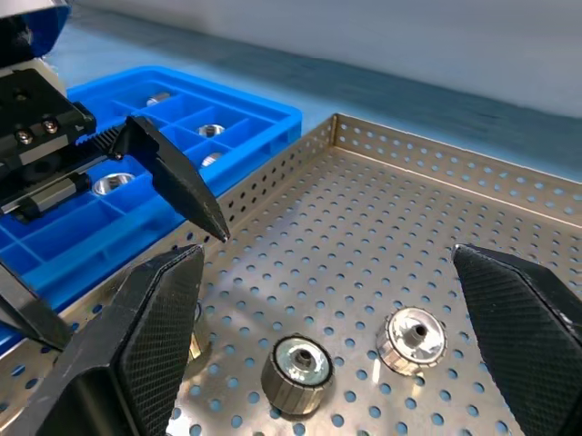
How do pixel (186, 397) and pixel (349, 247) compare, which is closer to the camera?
pixel (186, 397)

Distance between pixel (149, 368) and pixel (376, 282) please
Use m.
0.221

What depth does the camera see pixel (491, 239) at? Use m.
0.305

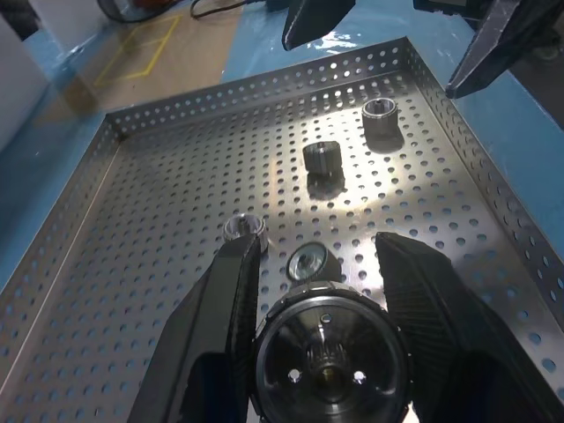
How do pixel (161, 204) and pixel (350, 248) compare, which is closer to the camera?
pixel (350, 248)

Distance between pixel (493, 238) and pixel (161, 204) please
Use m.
0.316

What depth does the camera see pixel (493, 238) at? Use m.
0.242

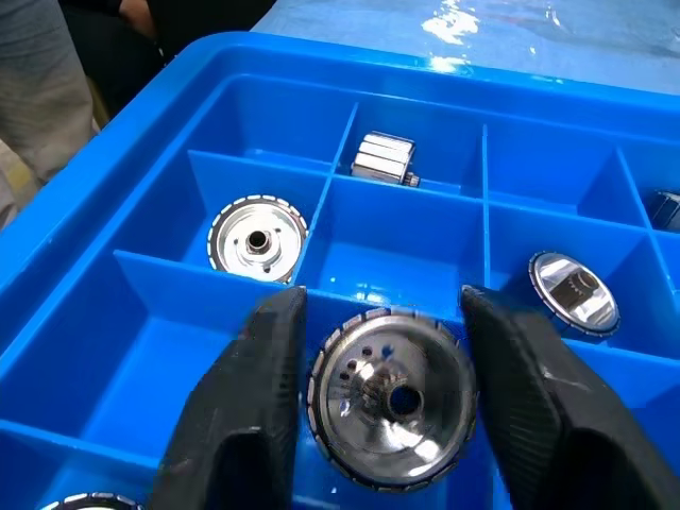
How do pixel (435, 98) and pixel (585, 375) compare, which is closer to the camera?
pixel (585, 375)

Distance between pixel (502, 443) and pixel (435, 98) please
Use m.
0.131

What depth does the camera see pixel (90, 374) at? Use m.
0.121

